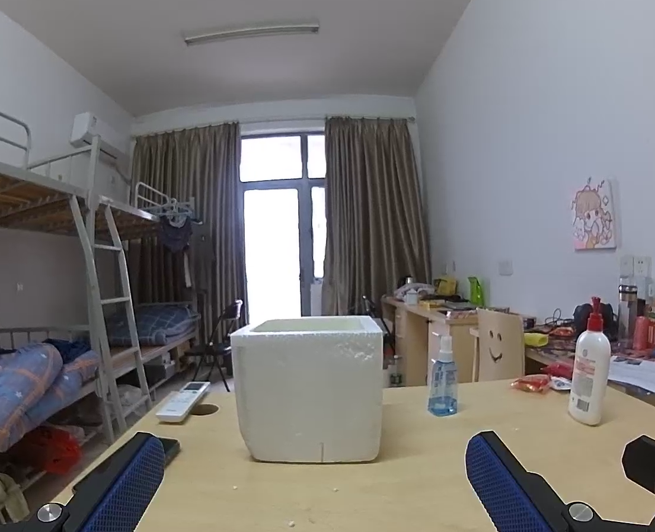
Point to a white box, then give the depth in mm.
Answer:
(309, 390), 392 mm

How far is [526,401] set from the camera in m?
0.562

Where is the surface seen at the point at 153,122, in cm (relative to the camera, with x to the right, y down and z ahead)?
(-208.4, -185.5, 390.1)

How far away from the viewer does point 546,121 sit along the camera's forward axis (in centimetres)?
161.4

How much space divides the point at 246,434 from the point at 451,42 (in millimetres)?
3467

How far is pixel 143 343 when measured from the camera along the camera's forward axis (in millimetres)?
2762

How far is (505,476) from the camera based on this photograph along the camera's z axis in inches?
3.02

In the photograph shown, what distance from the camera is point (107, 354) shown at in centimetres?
156.9

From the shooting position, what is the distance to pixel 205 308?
12.317 feet

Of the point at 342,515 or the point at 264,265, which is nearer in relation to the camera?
the point at 342,515

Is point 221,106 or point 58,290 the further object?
point 221,106

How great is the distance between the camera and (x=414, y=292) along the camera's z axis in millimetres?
2938

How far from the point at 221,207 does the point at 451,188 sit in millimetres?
2357

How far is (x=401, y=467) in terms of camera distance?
0.374 m

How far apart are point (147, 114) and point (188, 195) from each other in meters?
1.349

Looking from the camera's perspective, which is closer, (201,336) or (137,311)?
(137,311)

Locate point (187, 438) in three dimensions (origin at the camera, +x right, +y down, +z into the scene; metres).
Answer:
(-0.201, 0.241, 0.451)

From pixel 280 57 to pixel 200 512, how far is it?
12.277ft
